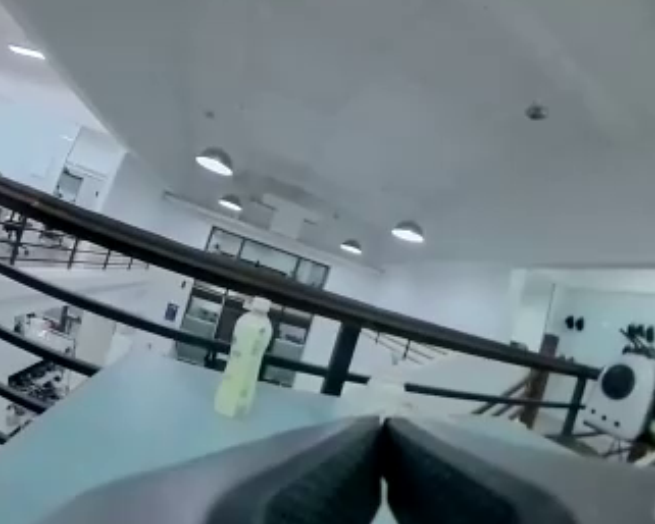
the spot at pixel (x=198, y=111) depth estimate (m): 4.7
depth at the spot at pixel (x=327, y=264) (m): 7.9
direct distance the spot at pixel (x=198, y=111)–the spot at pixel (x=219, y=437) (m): 5.5
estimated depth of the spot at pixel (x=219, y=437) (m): 0.4
